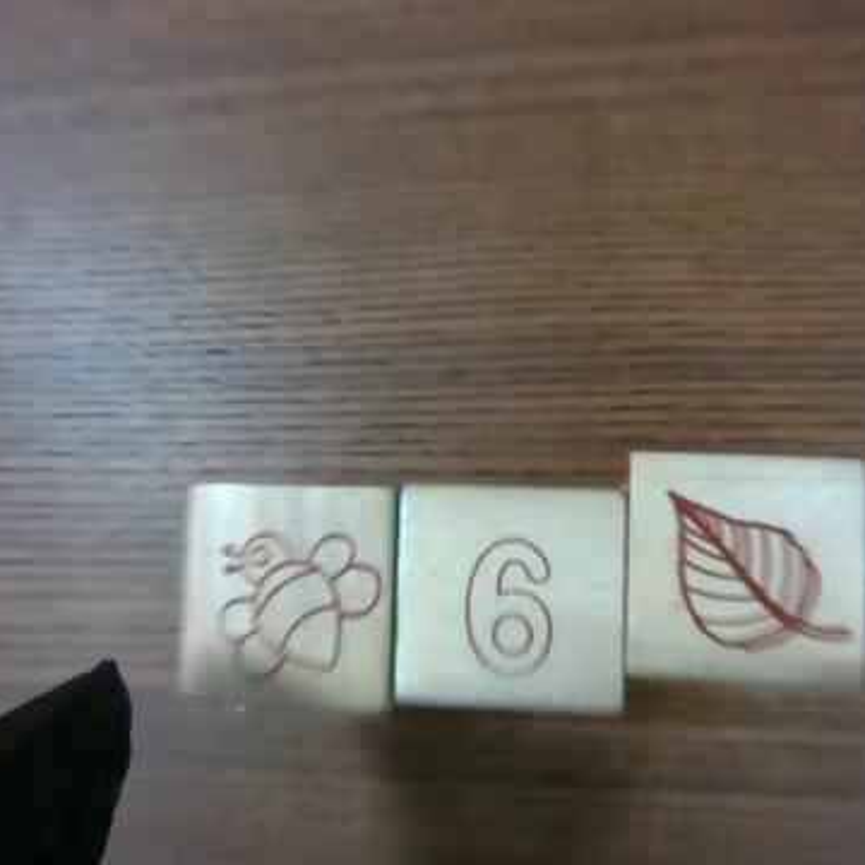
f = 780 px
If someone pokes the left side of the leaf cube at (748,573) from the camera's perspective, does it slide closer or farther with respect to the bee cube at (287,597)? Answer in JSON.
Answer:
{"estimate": "farther"}
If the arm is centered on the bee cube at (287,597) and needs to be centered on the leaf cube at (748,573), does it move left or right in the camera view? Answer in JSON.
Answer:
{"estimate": "right"}
